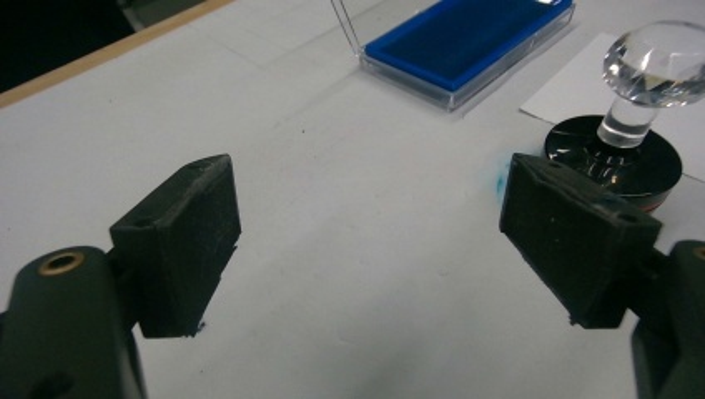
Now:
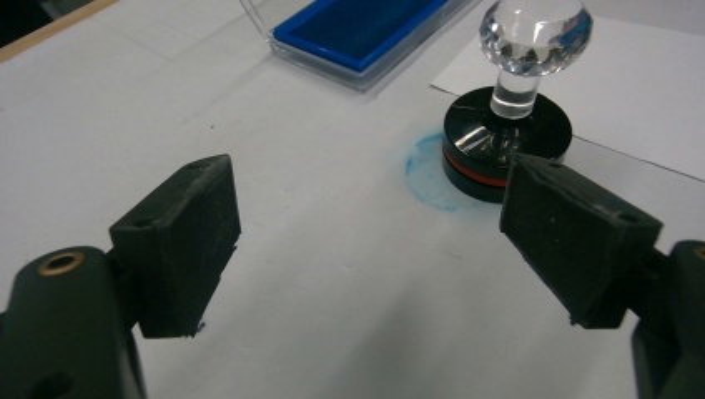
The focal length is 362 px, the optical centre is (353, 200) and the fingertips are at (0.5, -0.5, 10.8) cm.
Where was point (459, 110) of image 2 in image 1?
[558, 135]
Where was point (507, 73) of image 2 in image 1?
[625, 102]
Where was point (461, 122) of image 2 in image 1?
[562, 146]
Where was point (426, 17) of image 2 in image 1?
[517, 44]
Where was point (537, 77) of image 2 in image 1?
[657, 108]
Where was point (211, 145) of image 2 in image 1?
[302, 149]
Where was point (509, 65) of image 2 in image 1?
[629, 94]
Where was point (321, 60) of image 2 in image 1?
[411, 77]
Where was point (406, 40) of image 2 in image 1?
[496, 65]
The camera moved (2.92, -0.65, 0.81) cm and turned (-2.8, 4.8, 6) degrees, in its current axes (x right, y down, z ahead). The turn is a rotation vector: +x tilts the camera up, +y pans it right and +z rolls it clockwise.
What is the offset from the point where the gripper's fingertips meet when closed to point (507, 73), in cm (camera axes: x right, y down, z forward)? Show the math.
Match in image 1: (625, 102)
Lens distortion: small
Corrected for the turn = (625, 102) rotated by (2.8, -4.8, -6) degrees = (572, 63)
Shift in x = 572 - 507 = 65 px
Pixels from centre = 572 - 353 = 219 px
Depth = (focal length * move right - pixels from centre * move ahead) / shift = (362 * 2.92 - 219 * 0.81) / 65 = (1057.04 - 177.39) / 65 = 879.65 / 65 = 13.5 cm
Right of the camera = (x - centre x) * depth / focal length = (507 - 353) * 13.5 / 362 = 5.7 cm
Down from the camera = (y - centre y) * depth / focal length = (73 - 200) * 13.5 / 362 = -4.7 cm
From the fingertips = (right, down, depth) - fingertips = (5.7, -4.7, 13.5) - (0.5, -0.5, 10.8) = (5.2, -4.2, 2.7) cm
If I closed now, would that point be between the fingertips? no
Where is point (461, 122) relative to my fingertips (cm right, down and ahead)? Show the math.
Match in image 1: (562, 146)
Lens distortion: small
Corrected for the turn = (562, 146) rotated by (2.8, -4.8, -6) degrees = (518, 111)
Shift in x = 518 - 461 = 57 px
Pixels from centre = 518 - 353 = 165 px
Depth = (focal length * move right - pixels from centre * move ahead) / shift = (362 * 2.92 - 165 * 0.81) / 57 = (1057.04 - 133.65) / 57 = 923.39 / 57 = 16.2 cm
Right of the camera = (x - centre x) * depth / focal length = (461 - 353) * 16.2 / 362 = 4.8 cm
Down from the camera = (y - centre y) * depth / focal length = (122 - 200) * 16.2 / 362 = -3.5 cm
From the fingertips = (right, down, depth) - fingertips = (4.8, -3.5, 16.2) - (0.5, -0.5, 10.8) = (4.3, -3.0, 5.4) cm
If I closed now, would that point be between the fingertips? no
